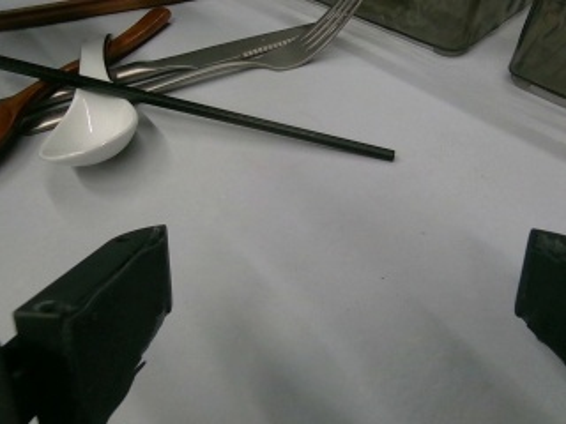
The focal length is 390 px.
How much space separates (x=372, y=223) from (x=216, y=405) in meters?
0.079

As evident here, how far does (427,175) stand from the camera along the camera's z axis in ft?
0.494

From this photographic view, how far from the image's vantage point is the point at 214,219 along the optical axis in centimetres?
15.4

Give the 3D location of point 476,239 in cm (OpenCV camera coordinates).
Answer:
(6.8, 1.0, 13.0)

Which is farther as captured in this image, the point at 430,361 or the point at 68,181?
the point at 68,181

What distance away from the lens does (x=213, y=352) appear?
12.1 centimetres

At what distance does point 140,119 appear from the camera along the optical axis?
0.662 ft

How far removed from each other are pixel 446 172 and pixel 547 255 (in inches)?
3.31

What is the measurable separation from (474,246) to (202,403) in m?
0.101

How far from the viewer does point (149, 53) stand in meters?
0.241

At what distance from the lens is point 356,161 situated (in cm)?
16.1

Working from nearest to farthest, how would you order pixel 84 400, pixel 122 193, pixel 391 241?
pixel 84 400, pixel 391 241, pixel 122 193

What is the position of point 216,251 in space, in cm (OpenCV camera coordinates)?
(-2.4, 1.5, 14.4)

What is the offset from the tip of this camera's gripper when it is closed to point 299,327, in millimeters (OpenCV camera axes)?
(-10, 30, 10)

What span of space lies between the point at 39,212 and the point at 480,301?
6.97 inches

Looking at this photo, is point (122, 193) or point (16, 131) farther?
point (16, 131)

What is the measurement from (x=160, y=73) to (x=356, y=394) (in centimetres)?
19.1

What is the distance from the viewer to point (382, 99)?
0.601 ft

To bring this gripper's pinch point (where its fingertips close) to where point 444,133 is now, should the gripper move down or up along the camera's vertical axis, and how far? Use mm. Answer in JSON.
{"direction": "up", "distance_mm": 41}

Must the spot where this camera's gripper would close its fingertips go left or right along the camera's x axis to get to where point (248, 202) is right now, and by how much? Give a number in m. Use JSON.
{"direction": "left", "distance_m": 0.029}

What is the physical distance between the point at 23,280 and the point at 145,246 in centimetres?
10.3

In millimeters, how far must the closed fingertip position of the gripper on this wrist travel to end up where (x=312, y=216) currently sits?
36

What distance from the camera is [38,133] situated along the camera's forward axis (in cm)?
20.6

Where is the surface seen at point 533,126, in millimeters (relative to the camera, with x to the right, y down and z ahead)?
(108, -37, 159)

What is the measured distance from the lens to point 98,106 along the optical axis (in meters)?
0.194

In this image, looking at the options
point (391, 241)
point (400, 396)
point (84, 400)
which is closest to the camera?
point (84, 400)

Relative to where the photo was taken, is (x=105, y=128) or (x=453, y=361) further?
(x=105, y=128)
